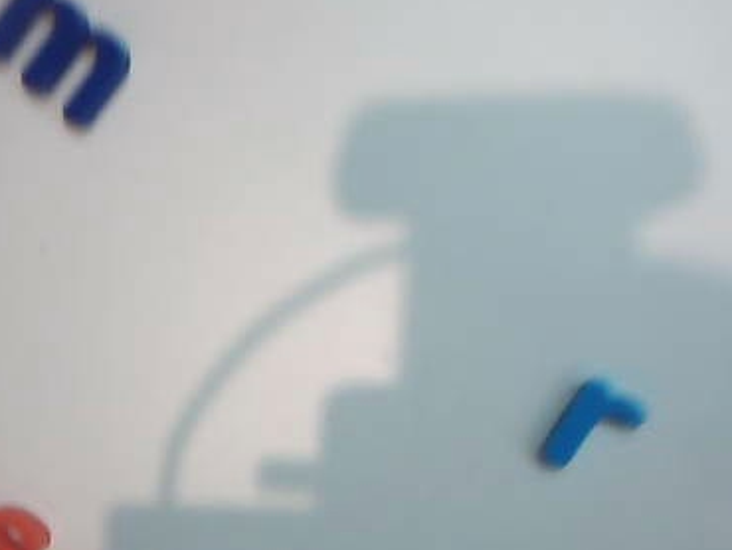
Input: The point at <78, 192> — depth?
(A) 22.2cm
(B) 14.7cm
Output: (A)
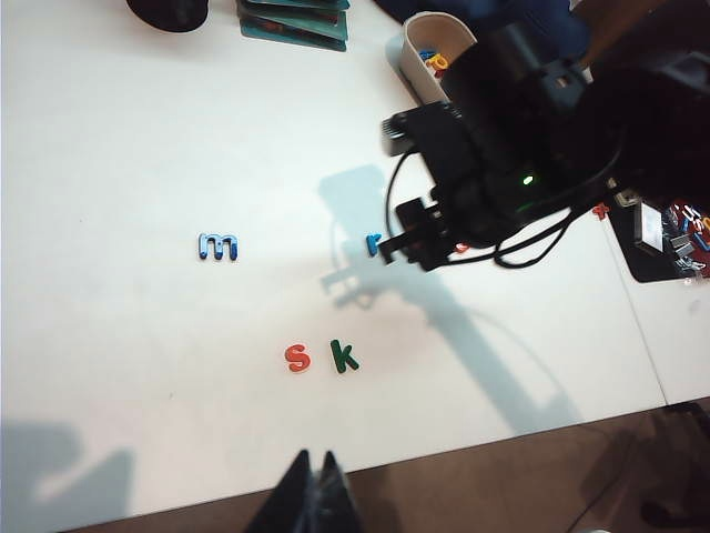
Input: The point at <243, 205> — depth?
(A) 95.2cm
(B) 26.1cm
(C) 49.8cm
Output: (C)
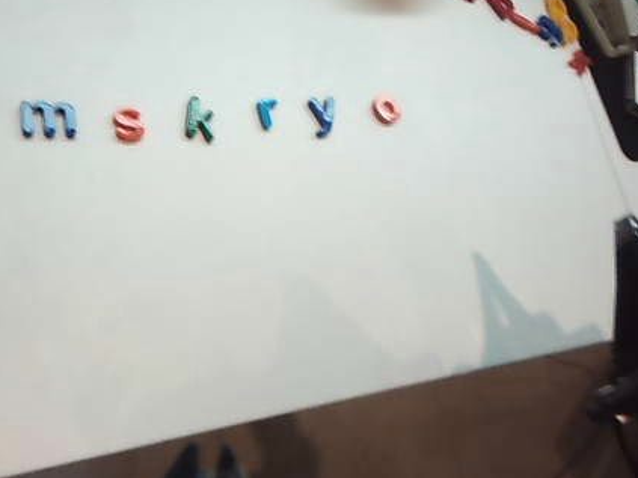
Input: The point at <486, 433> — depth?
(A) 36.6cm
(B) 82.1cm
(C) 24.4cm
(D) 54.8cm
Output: (D)
